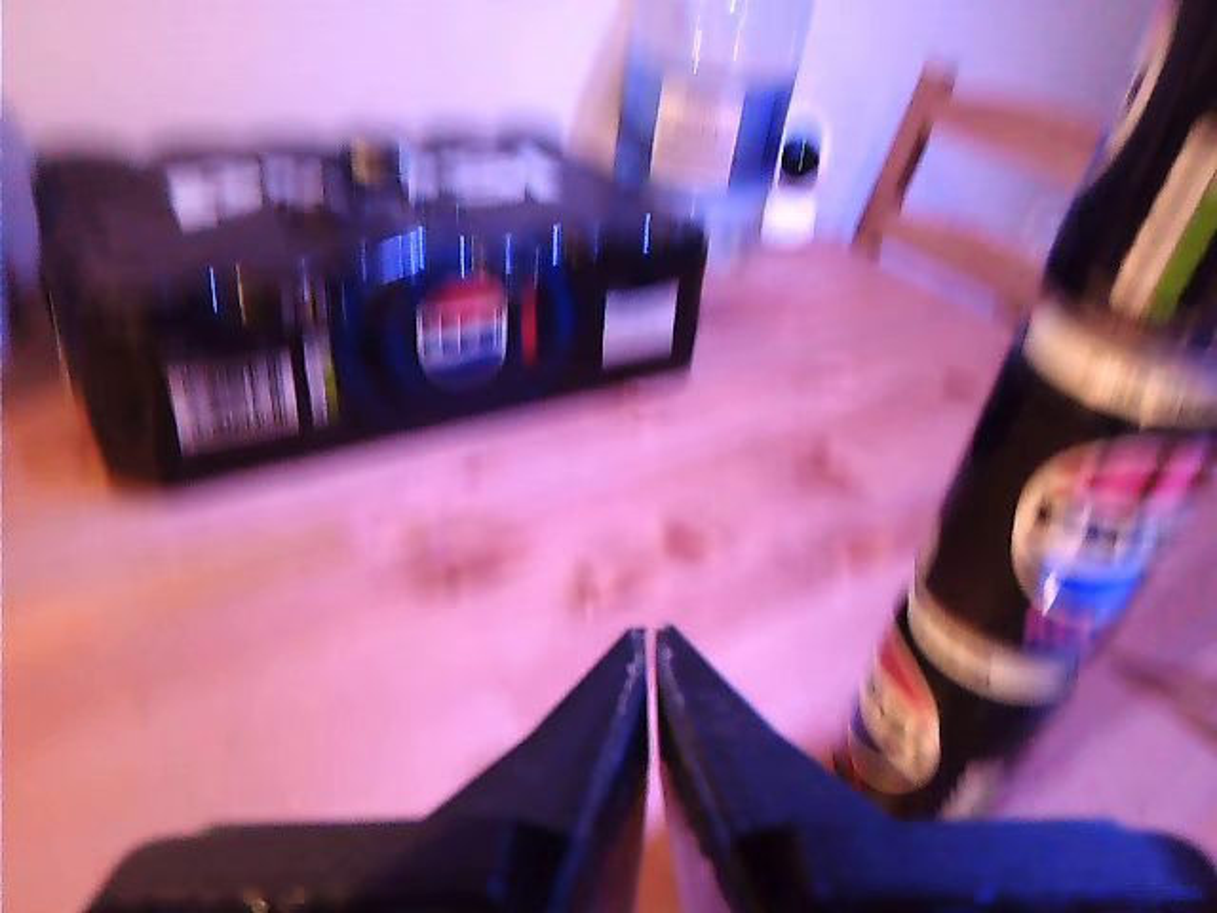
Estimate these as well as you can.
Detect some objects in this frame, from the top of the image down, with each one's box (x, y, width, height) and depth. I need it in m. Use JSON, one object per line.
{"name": "clear plastic water bottle", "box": [614, 0, 198, 261], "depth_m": 0.720}
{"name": "black pepsi bottle", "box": [835, 0, 382, 816], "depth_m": 0.231}
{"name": "wooden chair", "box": [854, 65, 247, 253], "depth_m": 0.846}
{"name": "black pepsi can pack", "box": [36, 131, 669, 350], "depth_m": 0.428}

